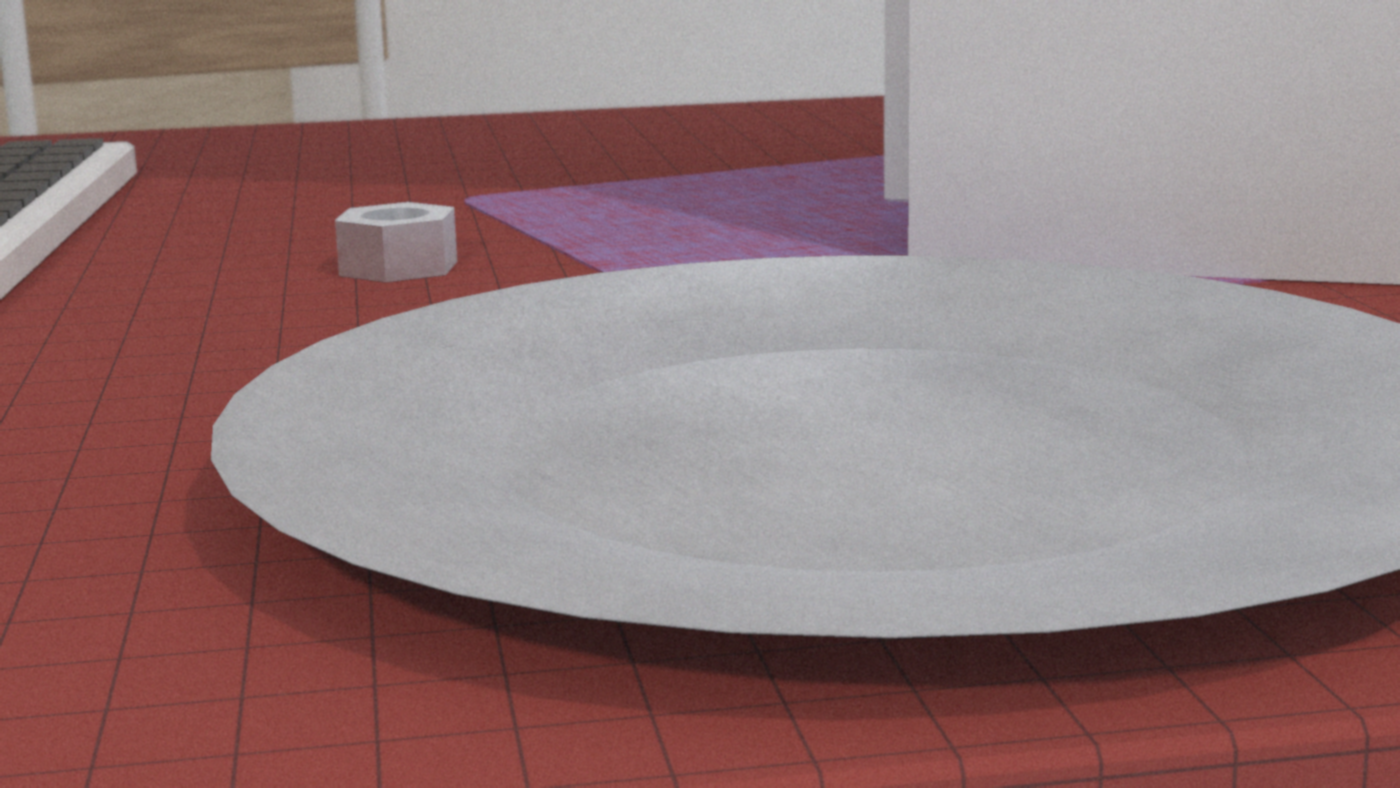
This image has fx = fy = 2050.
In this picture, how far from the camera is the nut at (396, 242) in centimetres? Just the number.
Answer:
60.0
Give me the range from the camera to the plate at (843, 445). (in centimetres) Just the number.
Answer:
42.0
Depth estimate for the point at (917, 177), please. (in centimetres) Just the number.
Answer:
59.6
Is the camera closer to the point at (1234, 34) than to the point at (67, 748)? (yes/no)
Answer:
no
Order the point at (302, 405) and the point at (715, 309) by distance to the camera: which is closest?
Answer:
point at (302, 405)
